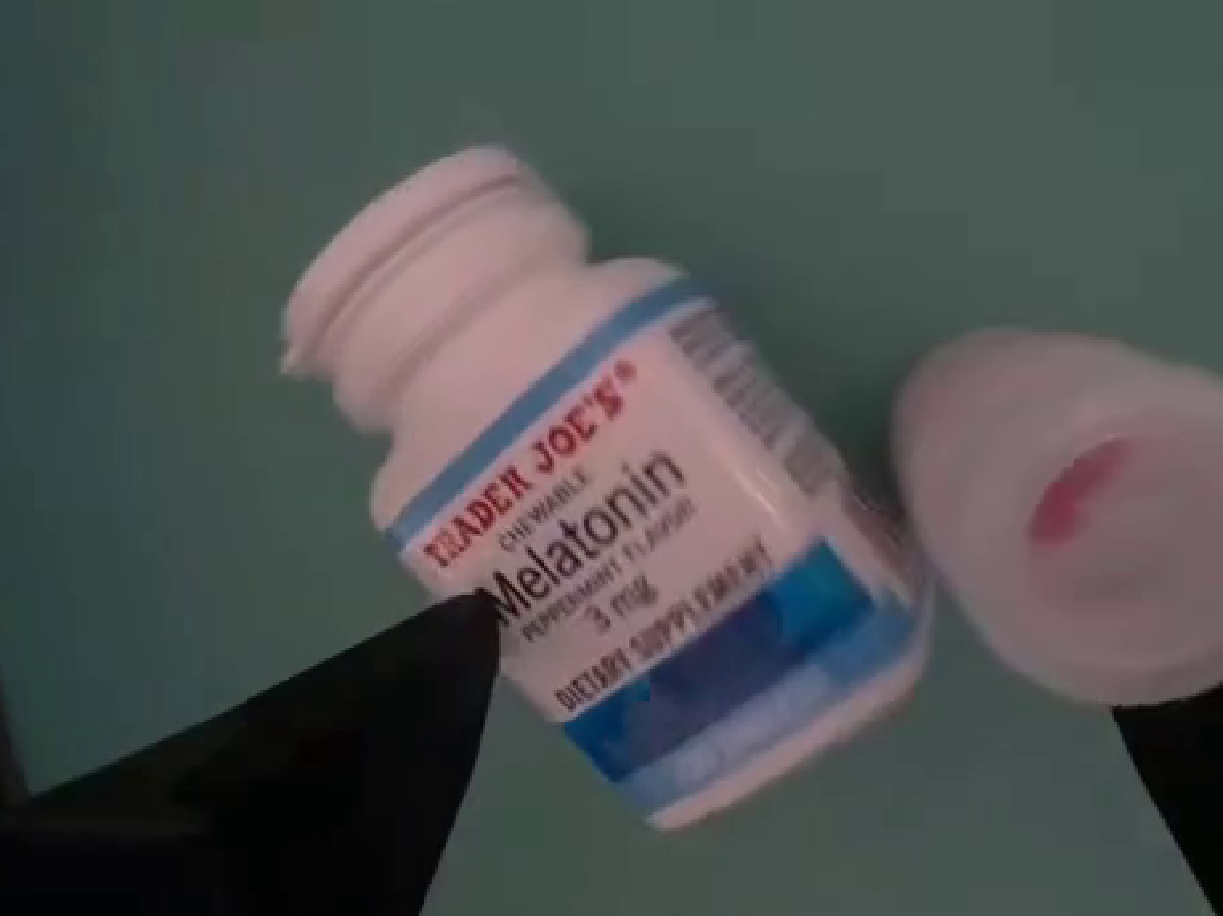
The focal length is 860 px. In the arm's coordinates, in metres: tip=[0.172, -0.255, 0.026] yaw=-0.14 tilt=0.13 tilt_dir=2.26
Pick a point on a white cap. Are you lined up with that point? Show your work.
White cap: pixel (1112, 492)
Spot straight below the gripper: (800, 636)
Error right in the image ≈ 0.030 m
Error up in the image ≈ 0.025 m
Image right, in the arm's axes = (cos(yaw), sin(yaw)) = (cos(-0.14), sin(-0.14)) = (0.990, -0.140)
Image up, in the arm's axes = (-sin(yaw), cos(yaw)) = (0.140, 0.990)
Move = error right × image right + error up × image up = 0.030 × (0.990, -0.140) + 0.025 × (0.140, 0.990) = (0.033, 0.021) m
Target = tip + move = (0.172, -0.255) + (0.033, 0.021) = (0.205, -0.234) m
Distance to move = √(0.033² + 0.021²) = 0.039 m
Lined up (within 0.02 m)? 0.039 ≥ 0.02, so no
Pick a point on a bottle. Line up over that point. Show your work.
Bottle: pixel (611, 489)
Spot straight below the gripper: (800, 636)
Error right in the image ≈ -0.023 m
Error up in the image ≈ 0.020 m
Image right, in the arm's axes = (cos(yaw), sin(yaw)) = (cos(-0.14), sin(-0.14)) = (0.990, -0.140)
Image up, in the arm's axes = (-sin(yaw), cos(yaw)) = (0.140, 0.990)
Move = error right × image right + error up × image up = -0.023 × (0.990, -0.140) + 0.020 × (0.140, 0.990) = (-0.020, 0.023) m
Target = tip + move = (0.172, -0.255) + (-0.020, 0.023) = (0.152, -0.232) m
Distance to move = √((-0.020)² + 0.023²) = 0.030 m
Lined up before moving (within 0.02 m)? 0.030 ≥ 0.02, so no
